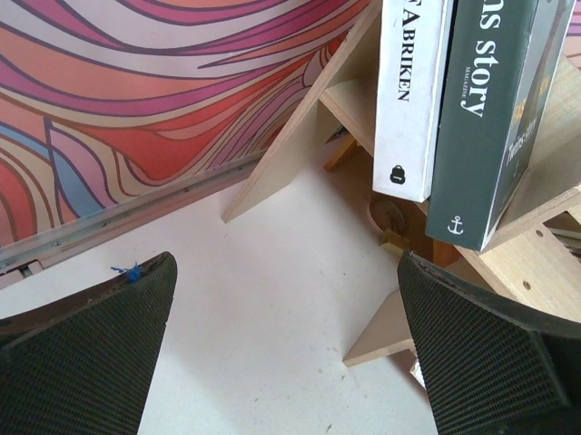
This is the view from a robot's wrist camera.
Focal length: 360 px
(1) How far forward until the jaws are level with the bookshelf at (525, 265) in cm?
Solution: about 8.8 cm
(2) Is the bookshelf at (525, 265) right of the gripper or left of it?
Solution: right
